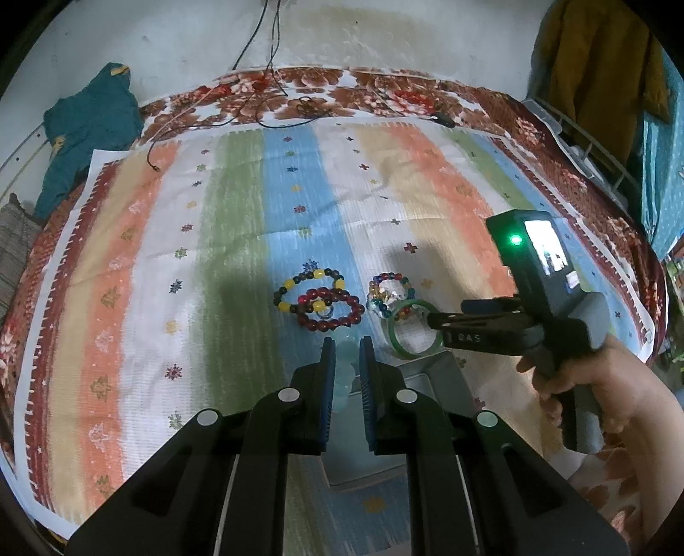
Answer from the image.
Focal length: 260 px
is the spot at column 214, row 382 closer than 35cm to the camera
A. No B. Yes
B. Yes

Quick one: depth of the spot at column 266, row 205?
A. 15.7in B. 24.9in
A. 15.7in

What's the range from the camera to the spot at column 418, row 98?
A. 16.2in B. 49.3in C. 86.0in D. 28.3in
D. 28.3in

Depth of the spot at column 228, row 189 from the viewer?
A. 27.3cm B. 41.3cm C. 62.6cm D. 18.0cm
B. 41.3cm

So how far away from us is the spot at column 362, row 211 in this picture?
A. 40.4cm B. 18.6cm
A. 40.4cm

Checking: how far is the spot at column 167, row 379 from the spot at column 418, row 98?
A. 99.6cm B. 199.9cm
A. 99.6cm

